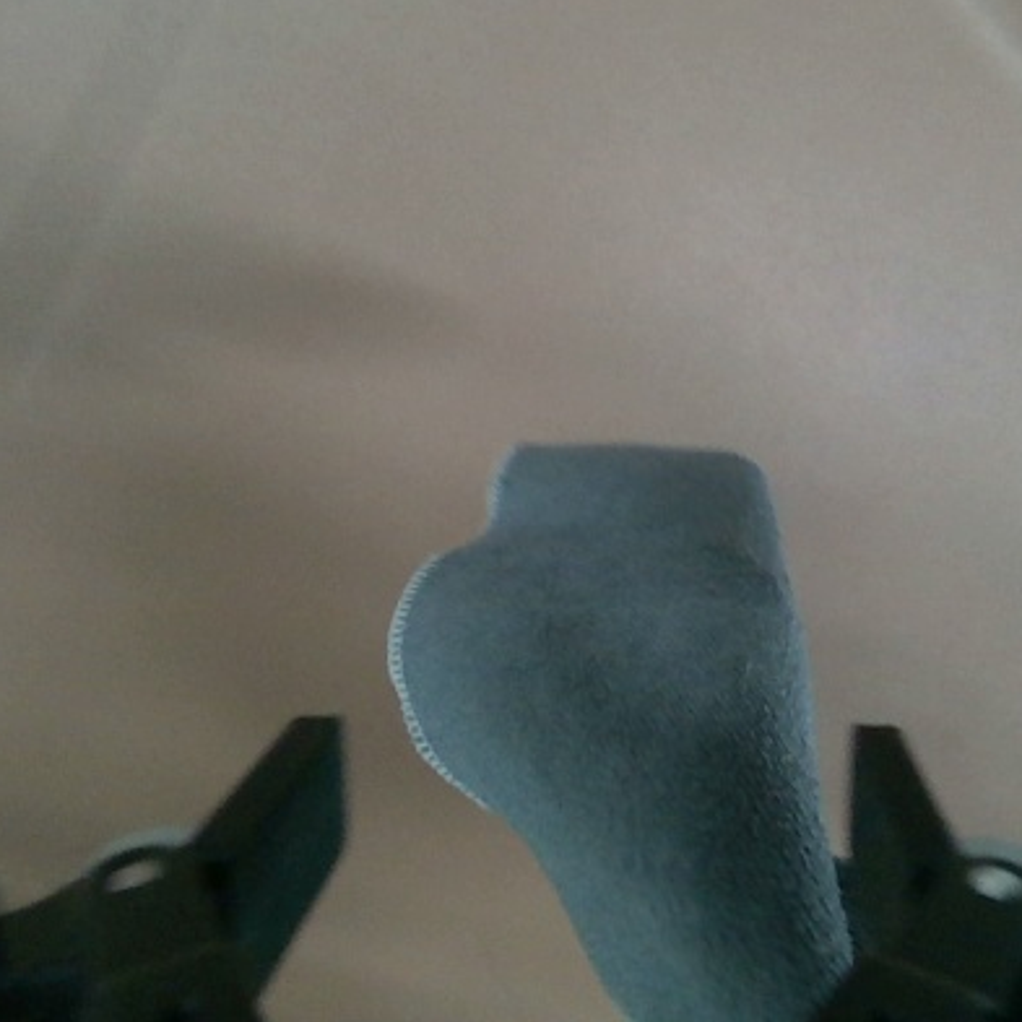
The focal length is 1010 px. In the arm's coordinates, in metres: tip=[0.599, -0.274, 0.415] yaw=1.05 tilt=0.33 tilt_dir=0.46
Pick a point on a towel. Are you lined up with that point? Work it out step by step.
Towel: at (628, 742)
Going straight down, the gripper lands at: (552, 668)
Error right in the image ≈ 0.011 m
Error up in the image ≈ -0.007 m
Image right, in the arm's axes = (cos(yaw), sin(yaw)) = (cos(1.05), sin(1.05)) = (0.498, 0.867)
Image up, in the arm's axes = (-sin(yaw), cos(yaw)) = (-0.867, 0.498)
Move = error right × image right + error up × image up = 0.011 × (0.498, 0.867) + (-0.007) × (-0.867, 0.498) = (0.012, 0.006) m
Goal = tip + move = (0.599, -0.274) + (0.012, 0.006) = (0.611, -0.268) m
Length of the move = √(0.012² + 0.006²) = 0.013 m
Lined up (within 0.02 m)? 0.013 < 0.02, so yes
